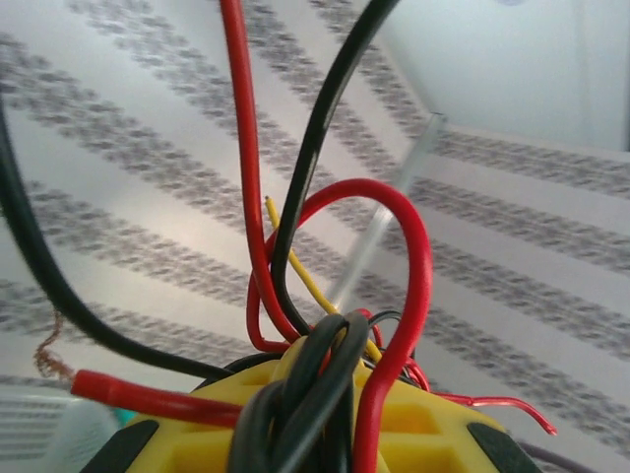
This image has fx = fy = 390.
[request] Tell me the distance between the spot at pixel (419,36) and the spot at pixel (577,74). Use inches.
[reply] 37.5
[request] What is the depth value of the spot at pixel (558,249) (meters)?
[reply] 0.732
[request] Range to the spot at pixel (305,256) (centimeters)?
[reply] 86.6
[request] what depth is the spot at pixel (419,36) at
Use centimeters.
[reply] 164.8
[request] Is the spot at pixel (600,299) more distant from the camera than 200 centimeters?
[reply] no
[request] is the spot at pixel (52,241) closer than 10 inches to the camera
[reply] no
